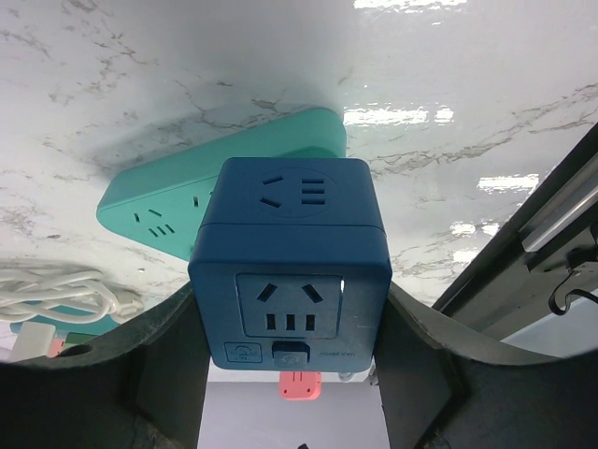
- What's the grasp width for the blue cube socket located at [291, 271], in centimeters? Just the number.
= 5.6
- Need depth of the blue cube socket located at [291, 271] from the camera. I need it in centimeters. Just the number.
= 10.3
